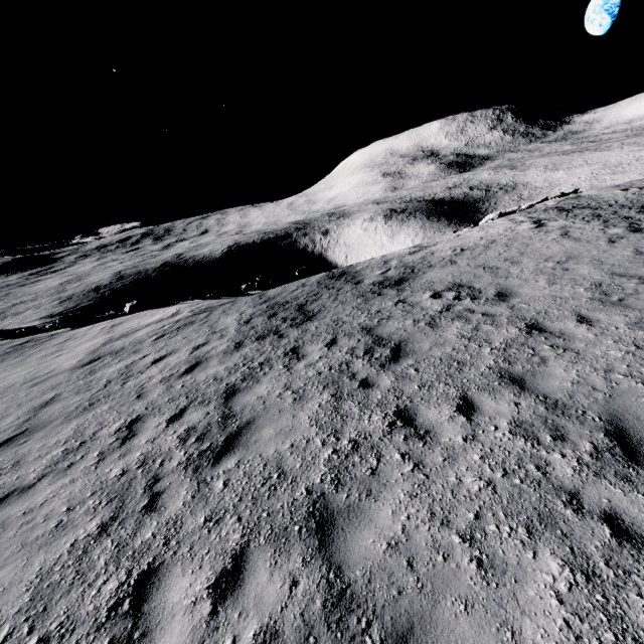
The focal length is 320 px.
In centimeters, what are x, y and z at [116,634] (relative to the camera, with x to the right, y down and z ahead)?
(-210, 319, 329)

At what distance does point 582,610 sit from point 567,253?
12.2m

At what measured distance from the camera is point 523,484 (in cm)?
389

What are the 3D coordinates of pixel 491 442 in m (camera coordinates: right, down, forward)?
(2.41, 1.71, 4.57)

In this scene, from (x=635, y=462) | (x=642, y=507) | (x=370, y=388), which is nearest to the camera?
(x=642, y=507)

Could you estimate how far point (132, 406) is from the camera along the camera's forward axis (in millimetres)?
7887

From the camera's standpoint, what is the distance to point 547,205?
75.6 feet

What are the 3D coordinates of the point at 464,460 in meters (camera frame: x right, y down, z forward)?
(1.94, 1.89, 4.39)

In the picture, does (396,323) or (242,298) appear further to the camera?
(242,298)

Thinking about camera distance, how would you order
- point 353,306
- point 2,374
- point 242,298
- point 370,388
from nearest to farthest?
1. point 370,388
2. point 353,306
3. point 2,374
4. point 242,298

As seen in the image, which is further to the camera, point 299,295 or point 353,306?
point 299,295

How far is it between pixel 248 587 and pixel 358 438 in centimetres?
244

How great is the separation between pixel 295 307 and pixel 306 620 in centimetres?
1015

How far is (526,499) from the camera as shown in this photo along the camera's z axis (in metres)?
3.71

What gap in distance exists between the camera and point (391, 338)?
8281mm

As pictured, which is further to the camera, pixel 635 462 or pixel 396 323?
pixel 396 323

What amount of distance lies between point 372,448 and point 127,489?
4039 mm

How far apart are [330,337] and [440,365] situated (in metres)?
3.37

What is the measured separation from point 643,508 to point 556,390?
213cm

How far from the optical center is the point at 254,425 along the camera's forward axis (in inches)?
241

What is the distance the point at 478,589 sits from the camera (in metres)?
3.03

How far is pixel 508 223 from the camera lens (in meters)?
19.1

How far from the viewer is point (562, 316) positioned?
7.48 m
